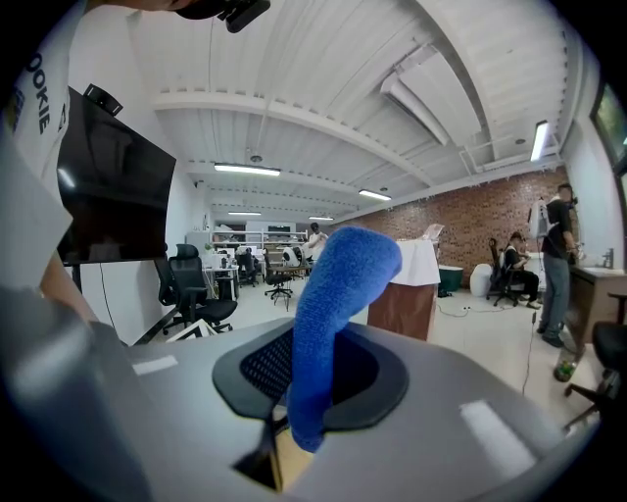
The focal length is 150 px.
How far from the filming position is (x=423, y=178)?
279.7cm

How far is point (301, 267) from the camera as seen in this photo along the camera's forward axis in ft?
8.552

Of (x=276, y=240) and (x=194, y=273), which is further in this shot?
(x=276, y=240)

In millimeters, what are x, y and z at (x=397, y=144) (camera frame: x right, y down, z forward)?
(1430, -1776, 2072)

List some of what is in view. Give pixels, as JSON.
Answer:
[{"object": "blue terry cloth", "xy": [338, 294]}]

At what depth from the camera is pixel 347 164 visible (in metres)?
2.787

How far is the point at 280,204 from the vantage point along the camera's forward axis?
4.372 m

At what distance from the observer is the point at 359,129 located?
72.95 inches

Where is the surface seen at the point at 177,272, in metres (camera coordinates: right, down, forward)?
(-1.419, 0.263, 1.194)

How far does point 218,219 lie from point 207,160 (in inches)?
89.45

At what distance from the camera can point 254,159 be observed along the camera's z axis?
2.018 metres

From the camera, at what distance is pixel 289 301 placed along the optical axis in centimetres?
271.8

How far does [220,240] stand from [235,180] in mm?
1846

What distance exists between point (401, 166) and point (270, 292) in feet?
12.843

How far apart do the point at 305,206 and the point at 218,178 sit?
2562mm

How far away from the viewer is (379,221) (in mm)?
4667

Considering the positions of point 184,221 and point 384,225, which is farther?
point 384,225

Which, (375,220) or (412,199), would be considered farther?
(375,220)
